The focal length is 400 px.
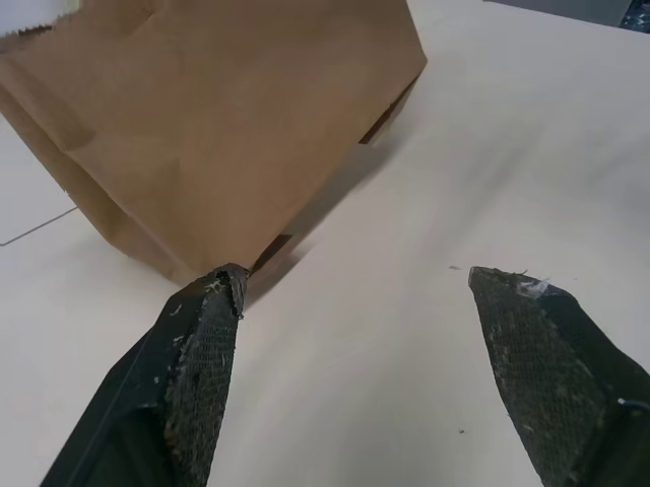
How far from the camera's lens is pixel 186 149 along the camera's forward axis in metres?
0.18

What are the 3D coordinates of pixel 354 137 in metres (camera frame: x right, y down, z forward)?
(0.017, -0.062, 0.231)

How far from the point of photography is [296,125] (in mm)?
208

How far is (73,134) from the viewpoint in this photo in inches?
6.03

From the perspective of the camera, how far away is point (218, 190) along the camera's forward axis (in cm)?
18.8

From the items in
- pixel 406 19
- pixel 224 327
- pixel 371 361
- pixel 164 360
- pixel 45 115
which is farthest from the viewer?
pixel 406 19

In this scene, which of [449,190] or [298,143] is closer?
[298,143]

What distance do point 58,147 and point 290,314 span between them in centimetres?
12.8

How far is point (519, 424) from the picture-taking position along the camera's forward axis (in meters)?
0.08

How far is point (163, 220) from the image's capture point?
17.4cm

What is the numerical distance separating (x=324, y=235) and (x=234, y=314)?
0.15m

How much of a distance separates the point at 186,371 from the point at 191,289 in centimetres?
2.3

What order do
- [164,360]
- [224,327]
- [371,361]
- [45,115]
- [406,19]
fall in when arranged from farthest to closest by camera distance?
[406,19], [371,361], [45,115], [224,327], [164,360]

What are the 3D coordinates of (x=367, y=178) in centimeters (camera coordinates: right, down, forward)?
(3.0, -4.8, 28.7)

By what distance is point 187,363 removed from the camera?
0.07m

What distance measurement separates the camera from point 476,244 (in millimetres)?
245

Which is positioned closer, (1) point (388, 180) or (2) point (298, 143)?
(2) point (298, 143)

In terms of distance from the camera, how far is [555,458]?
2.68 inches

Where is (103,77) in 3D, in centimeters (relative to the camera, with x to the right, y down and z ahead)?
(-8.7, -6.6, 15.5)

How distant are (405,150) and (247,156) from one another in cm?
15.6

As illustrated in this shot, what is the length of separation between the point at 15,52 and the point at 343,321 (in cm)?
17.5

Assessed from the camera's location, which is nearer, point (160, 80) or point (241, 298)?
point (241, 298)

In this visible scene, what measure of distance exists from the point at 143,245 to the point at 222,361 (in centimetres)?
13.3
